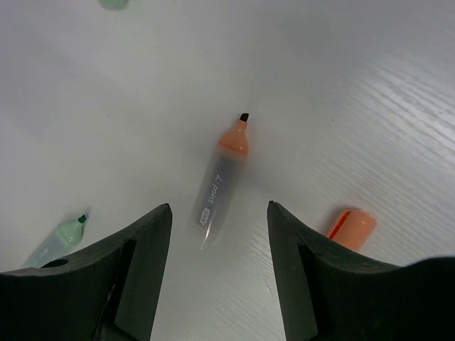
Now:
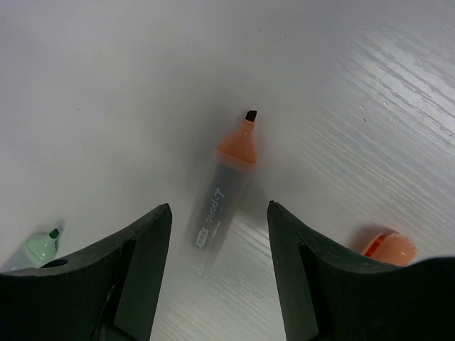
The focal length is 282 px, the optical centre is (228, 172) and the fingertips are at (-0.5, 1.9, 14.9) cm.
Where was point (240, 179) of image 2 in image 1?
[236, 167]
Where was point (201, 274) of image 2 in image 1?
[204, 249]
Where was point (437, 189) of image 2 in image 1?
[392, 174]
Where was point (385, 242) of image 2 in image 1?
[350, 216]
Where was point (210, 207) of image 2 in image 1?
[211, 191]
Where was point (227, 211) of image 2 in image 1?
[225, 193]
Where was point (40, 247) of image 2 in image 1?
[70, 230]
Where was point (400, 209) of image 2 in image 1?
[364, 191]
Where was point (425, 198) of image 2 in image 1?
[383, 181]
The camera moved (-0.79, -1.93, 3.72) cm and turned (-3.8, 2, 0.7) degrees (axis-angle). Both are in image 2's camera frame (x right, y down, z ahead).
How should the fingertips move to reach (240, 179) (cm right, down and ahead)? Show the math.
Same point in image 1: (236, 167)
Lens distortion: small
With the camera's turn undone = (236, 167) rotated by (3.8, -2, -0.7) degrees = (226, 148)
Parallax in y = 148 - 179 = -31 px
Pixels from centre = 148 - 172 = -24 px
Depth = (focal length * move down - pixels from centre * move ahead) / parallax = (282 * (-1.93) - (-24) * 3.72) / (-31) = (-544.26 - (-89.28)) / (-31) = -454.98 / (-31) = 14.7 cm
Right of the camera = (x - centre x) * depth / focal length = (240 - 228) * 14.7 / 282 = 0.6 cm
Down from the camera = (y - centre y) * depth / focal length = (179 - 172) * 14.7 / 282 = 0.4 cm
From the fingertips = (right, down, depth) - fingertips = (0.6, 0.4, 14.7) - (-0.5, 1.9, 14.9) = (1.1, -1.5, -0.2) cm
Between the fingers? maybe
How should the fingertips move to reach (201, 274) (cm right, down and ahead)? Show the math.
Same point in image 1: (204, 249)
Lens distortion: small
With the camera's turn undone = (204, 249) rotated by (3.8, -2, -0.7) degrees = (195, 230)
Parallax in y = 230 - 274 = -44 px
Pixels from centre = 230 - 172 = 58 px
Depth = (focal length * move down - pixels from centre * move ahead) / parallax = (282 * (-1.93) - 58 * 3.72) / (-44) = (-544.26 - 215.76) / (-44) = -760.02 / (-44) = 17.3 cm
Right of the camera = (x - centre x) * depth / focal length = (201 - 228) * 17.3 / 282 = -1.7 cm
Down from the camera = (y - centre y) * depth / focal length = (274 - 172) * 17.3 / 282 = 6.3 cm
From the fingertips = (right, down, depth) - fingertips = (-1.7, 6.3, 17.3) - (-0.5, 1.9, 14.9) = (-1.2, 4.4, 2.4) cm
Between the fingers? no
